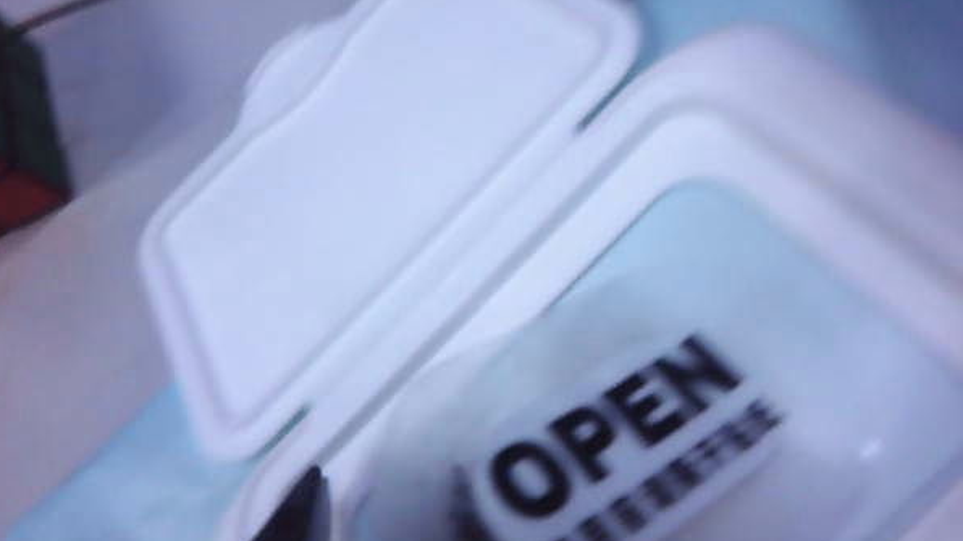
Right now, the lid at <401, 120> is 61 mm from the gripper tips.
